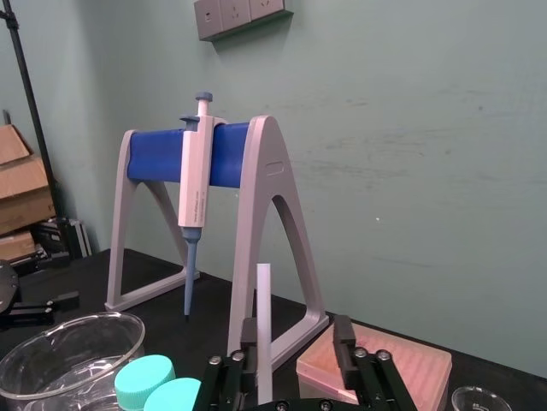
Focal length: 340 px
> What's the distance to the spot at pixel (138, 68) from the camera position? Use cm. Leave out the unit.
106.0
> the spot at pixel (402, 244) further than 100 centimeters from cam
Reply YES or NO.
NO
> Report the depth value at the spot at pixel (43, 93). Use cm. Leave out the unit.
154.4
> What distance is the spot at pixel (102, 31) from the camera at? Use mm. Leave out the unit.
1132
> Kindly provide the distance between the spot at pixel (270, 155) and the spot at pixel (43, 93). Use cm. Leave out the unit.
169.2
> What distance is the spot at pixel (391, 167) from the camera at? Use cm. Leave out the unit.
64.6
